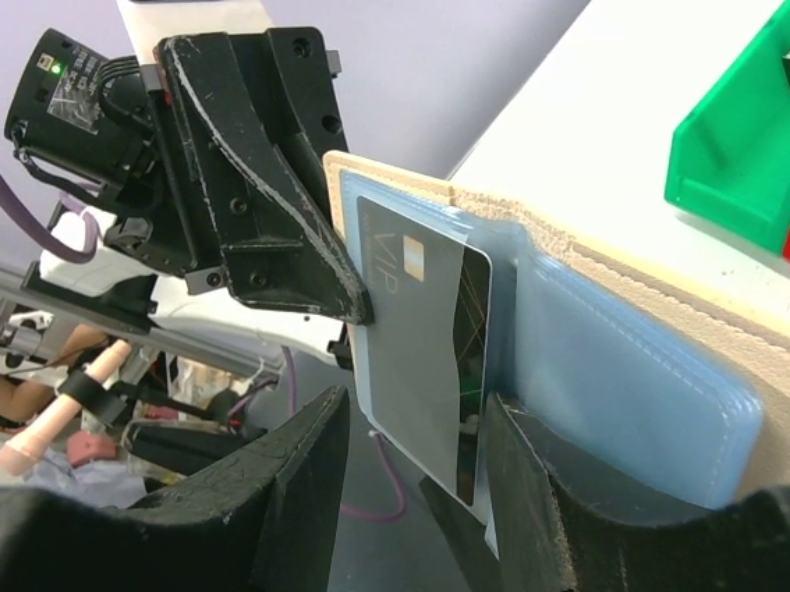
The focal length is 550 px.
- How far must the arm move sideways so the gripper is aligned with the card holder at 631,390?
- From here, 4.0 cm to the right.
